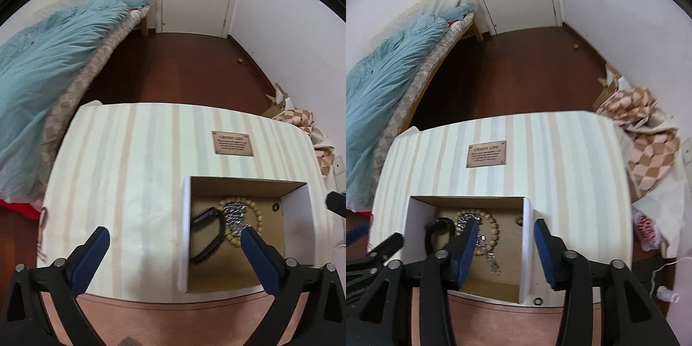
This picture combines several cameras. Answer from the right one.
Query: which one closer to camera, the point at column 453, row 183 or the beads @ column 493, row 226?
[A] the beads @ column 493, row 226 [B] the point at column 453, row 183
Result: A
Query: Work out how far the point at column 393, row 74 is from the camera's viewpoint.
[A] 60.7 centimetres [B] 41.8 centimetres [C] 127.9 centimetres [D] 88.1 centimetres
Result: B
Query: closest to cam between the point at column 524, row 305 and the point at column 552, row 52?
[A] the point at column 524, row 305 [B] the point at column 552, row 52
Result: A
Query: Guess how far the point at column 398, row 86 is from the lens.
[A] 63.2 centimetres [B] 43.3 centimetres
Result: B
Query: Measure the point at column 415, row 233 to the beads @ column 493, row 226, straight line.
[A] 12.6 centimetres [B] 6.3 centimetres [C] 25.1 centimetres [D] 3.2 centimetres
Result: A
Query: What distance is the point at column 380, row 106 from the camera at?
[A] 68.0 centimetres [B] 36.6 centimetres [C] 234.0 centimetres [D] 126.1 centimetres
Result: B
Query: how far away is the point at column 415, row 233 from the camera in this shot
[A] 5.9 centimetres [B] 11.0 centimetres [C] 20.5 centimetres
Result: C
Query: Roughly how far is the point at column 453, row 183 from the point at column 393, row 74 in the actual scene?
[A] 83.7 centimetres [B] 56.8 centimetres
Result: B
